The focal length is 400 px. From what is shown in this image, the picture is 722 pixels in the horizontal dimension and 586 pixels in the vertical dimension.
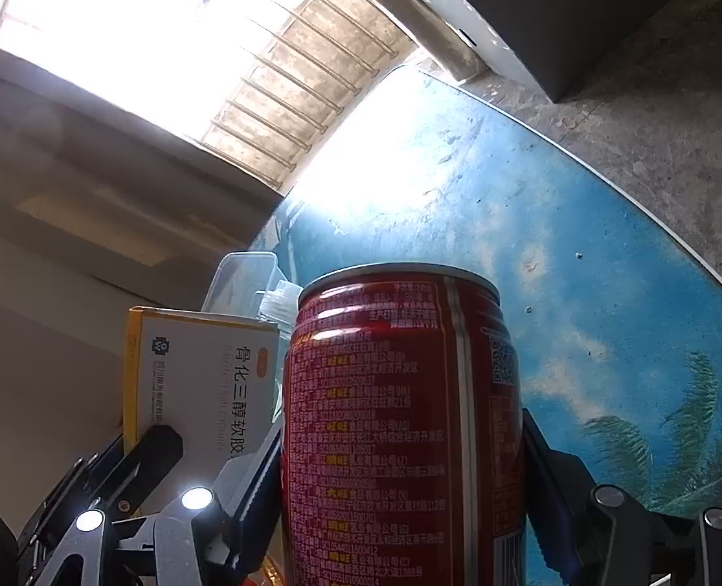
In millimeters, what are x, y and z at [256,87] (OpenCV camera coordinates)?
(-605, -1155, 1983)

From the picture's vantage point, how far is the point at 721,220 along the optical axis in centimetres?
46.6

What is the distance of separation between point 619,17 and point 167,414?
120.2cm

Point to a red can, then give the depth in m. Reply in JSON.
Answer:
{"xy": [405, 458], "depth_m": 0.073}

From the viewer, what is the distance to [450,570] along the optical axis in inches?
2.53

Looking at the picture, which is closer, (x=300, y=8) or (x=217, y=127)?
(x=300, y=8)

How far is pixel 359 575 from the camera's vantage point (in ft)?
0.217

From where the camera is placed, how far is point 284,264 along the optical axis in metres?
0.483

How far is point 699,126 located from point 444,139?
2.190ft

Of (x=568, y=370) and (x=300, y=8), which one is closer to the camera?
(x=568, y=370)

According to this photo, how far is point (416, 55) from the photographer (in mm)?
1719

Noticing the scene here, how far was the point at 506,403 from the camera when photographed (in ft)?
0.274

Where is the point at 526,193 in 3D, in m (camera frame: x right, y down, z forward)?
(0.102, -0.064, 0.229)

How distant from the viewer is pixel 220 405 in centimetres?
16.7

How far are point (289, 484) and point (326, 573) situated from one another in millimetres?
23

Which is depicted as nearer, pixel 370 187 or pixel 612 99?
pixel 370 187

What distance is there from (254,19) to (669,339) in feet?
7.364

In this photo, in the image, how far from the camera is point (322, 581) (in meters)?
0.070
